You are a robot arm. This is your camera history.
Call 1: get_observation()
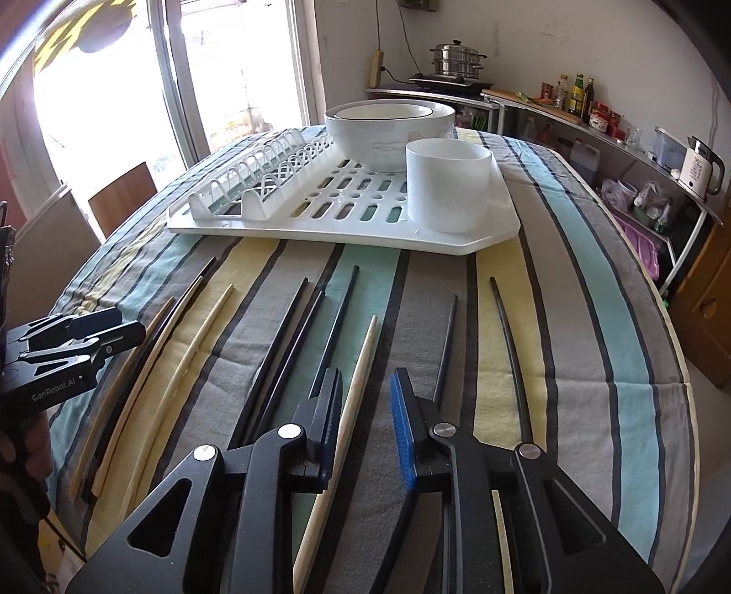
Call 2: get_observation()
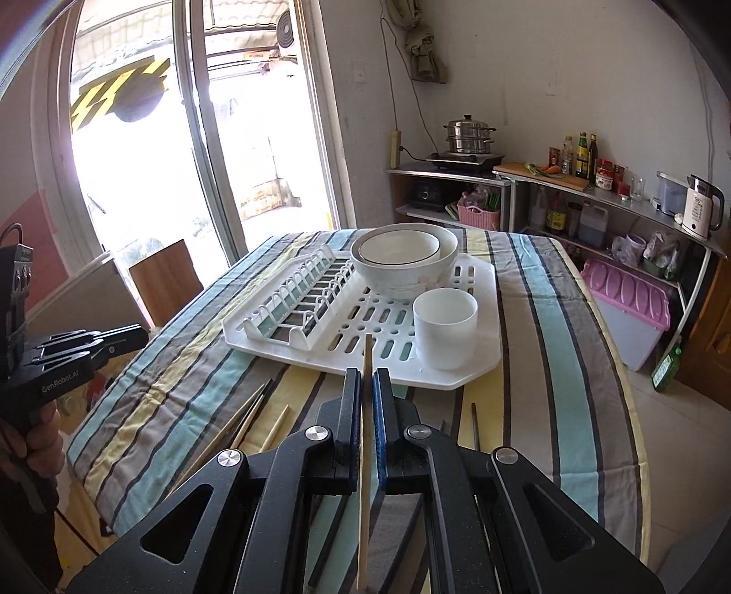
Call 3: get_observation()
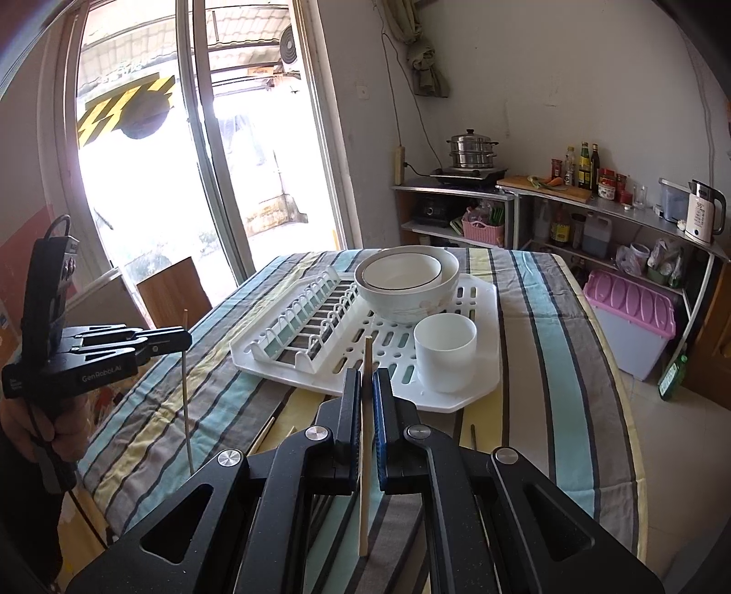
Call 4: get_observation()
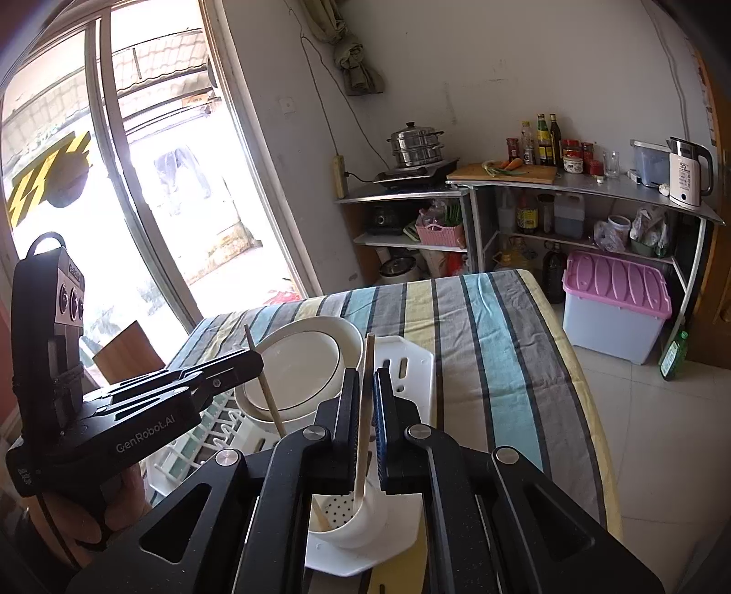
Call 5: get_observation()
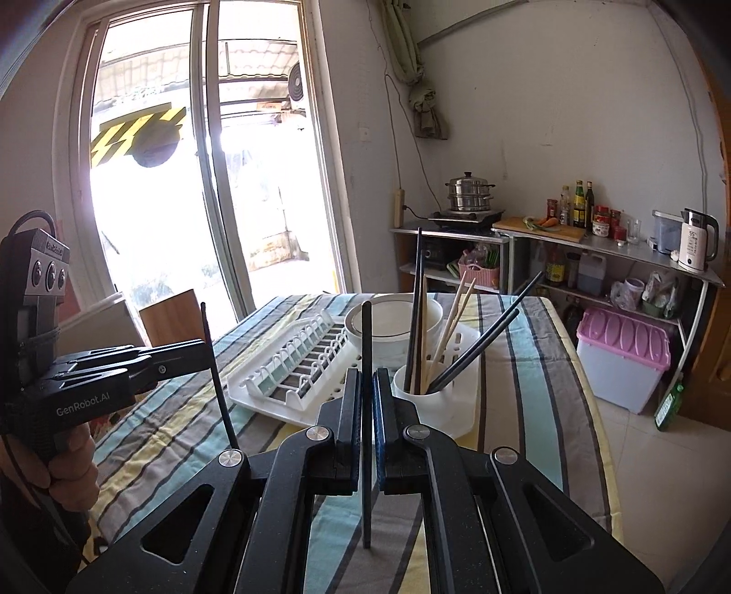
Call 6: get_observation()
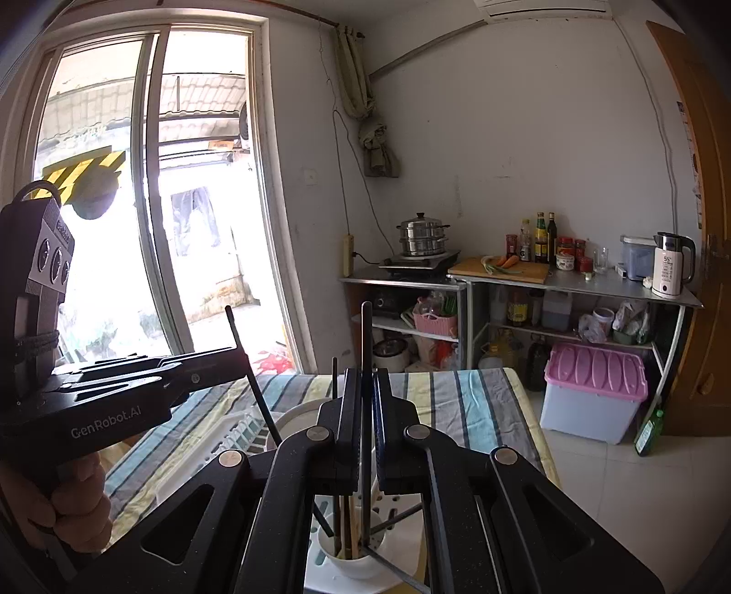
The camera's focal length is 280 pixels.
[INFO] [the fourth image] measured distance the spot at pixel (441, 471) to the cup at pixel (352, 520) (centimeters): 13.7
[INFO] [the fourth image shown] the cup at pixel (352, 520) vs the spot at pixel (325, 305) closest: cup at pixel (352, 520)
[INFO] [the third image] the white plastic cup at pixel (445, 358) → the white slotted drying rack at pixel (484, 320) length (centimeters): 15.2
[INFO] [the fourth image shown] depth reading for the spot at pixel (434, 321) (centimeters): 40.5
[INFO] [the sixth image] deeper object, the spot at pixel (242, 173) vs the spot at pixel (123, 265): spot at pixel (242, 173)
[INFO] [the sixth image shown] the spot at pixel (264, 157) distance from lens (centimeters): 125.1
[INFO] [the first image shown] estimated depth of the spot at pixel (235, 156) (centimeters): 45.1
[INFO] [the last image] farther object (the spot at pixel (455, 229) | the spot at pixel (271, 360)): spot at pixel (271, 360)
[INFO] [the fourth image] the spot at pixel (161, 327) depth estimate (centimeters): 105.6
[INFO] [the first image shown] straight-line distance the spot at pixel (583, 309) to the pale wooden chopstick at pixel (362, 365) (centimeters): 17.2
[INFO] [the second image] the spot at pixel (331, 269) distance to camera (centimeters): 52.3
